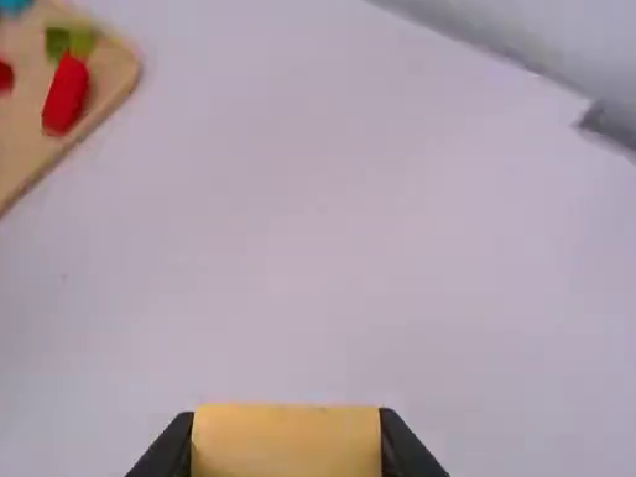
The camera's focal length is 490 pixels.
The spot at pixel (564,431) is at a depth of 0.277 meters.
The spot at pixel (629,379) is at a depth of 0.285 meters.
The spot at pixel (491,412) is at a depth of 0.285 meters.
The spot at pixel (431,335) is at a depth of 0.308 meters.
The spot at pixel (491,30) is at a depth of 0.412 meters.
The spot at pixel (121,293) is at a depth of 0.343 meters.
